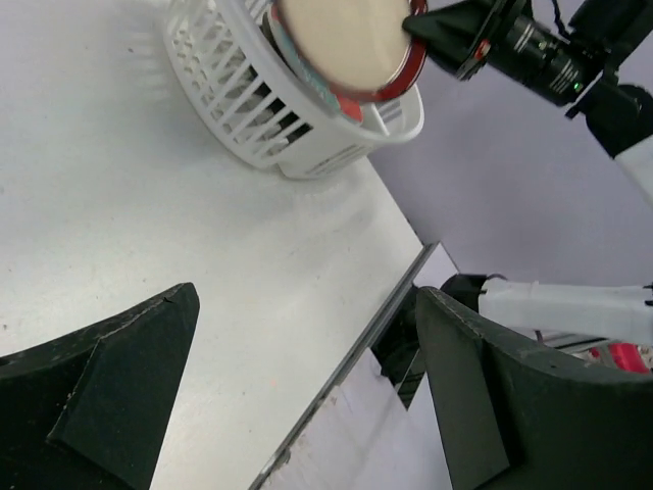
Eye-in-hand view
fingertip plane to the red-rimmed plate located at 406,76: 33.0 cm
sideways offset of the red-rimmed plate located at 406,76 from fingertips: 9.7 cm right
